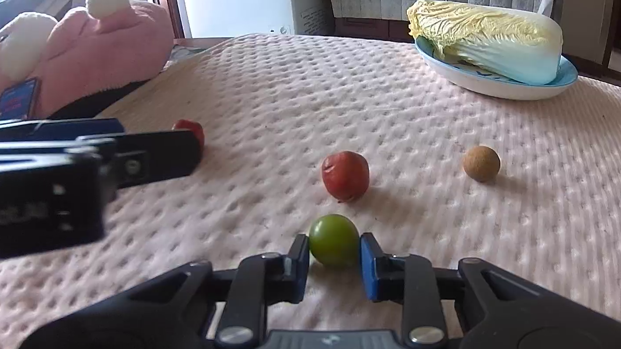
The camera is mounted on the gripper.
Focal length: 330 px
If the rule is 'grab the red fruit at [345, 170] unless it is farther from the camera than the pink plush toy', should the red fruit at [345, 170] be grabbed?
yes
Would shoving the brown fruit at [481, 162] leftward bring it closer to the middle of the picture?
yes
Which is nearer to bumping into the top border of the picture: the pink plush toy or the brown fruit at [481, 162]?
the pink plush toy
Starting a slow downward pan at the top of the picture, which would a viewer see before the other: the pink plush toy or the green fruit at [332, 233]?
the pink plush toy
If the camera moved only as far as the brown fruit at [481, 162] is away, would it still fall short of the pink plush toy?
yes
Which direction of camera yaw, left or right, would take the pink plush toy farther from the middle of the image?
right
